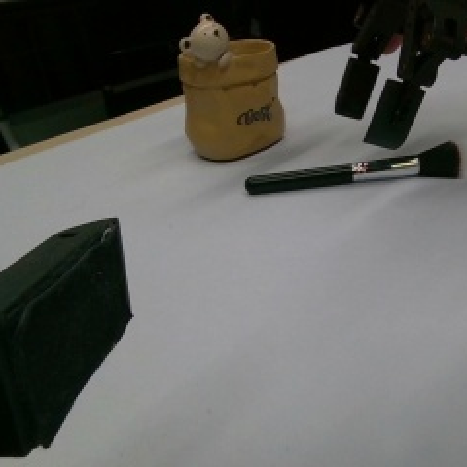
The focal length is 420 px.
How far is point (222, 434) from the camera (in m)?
0.150
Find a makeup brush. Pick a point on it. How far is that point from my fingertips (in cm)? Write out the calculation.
Where the fingertips would meet: pixel (337, 241), depth ≈ 11.2 cm
Makeup brush: pixel (438, 162), depth ≈ 28.5 cm
Ahead = object depth - fingertip depth = 28.5 - 11.2 = 17.3 cm
Right of the fingertips ≈ 8.4 cm
Down from the fingertips ≈ -5.0 cm
Total distance = √(ahead² + right² + down²) = √(17.3² + 8.4² + (-5.0)²) = 19.9 cm
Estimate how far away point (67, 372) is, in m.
0.073
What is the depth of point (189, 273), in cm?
22.8
